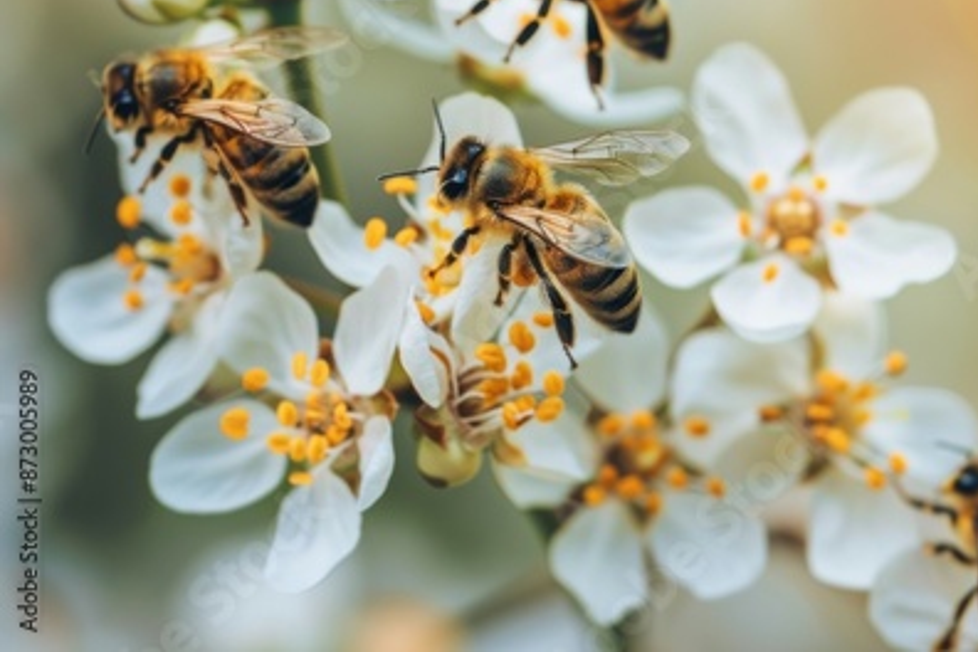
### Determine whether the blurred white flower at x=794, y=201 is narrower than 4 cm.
Yes.

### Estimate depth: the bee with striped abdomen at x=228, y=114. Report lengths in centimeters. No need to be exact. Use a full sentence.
The estimated depth of the bee with striped abdomen at x=228, y=114 from the camera is 14 cm.

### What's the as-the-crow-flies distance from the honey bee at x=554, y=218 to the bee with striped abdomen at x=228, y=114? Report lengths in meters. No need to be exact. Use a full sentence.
The distance from the honey bee at x=554, y=218 to the bee with striped abdomen at x=228, y=114 is 0.02 m.

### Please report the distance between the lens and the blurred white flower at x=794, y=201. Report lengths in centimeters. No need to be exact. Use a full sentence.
The blurred white flower at x=794, y=201 lies at roughly 15 cm from the camera.

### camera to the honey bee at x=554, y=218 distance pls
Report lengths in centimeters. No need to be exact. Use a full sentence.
The camera is separated from the honey bee at x=554, y=218 by 13 cm.

